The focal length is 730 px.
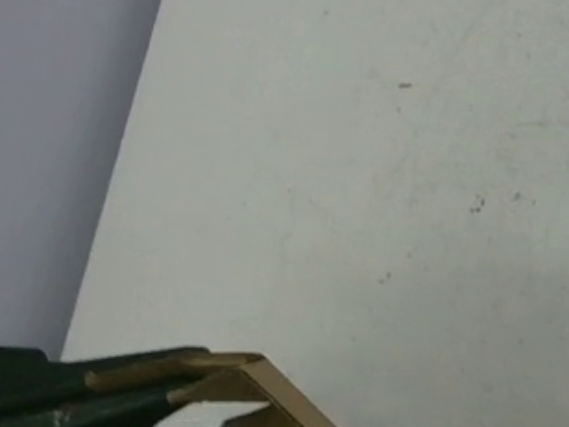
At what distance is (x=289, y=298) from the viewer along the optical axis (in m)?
0.50

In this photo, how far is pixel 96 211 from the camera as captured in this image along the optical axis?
0.82 meters

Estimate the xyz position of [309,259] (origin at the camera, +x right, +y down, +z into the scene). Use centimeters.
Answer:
(1.8, 3.1, 49.8)

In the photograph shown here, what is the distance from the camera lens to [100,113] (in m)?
0.81

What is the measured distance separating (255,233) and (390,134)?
5.51 inches

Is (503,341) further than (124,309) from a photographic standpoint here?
No

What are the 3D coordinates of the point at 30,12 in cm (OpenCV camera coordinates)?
(-25.0, -20.2, 76.0)

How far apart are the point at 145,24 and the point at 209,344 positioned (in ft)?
1.38

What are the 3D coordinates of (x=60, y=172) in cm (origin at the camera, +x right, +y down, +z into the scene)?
(-22.9, -4.4, 79.7)

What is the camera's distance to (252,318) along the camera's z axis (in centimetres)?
53.1

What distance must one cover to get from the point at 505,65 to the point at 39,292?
1.870ft

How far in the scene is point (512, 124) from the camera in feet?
1.28

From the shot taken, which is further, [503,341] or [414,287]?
[414,287]

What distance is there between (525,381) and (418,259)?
0.325 ft

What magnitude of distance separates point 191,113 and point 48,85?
200 millimetres

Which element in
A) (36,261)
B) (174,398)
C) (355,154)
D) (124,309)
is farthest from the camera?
(36,261)

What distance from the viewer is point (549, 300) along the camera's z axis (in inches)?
13.84

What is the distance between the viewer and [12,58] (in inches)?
29.71

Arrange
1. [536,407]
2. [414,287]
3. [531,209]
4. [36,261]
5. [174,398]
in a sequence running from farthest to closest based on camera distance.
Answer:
[36,261] > [414,287] > [531,209] > [536,407] > [174,398]

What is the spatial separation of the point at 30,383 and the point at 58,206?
593mm

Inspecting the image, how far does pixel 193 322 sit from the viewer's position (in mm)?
587

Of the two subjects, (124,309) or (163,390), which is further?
(124,309)

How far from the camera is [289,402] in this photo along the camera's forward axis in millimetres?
199
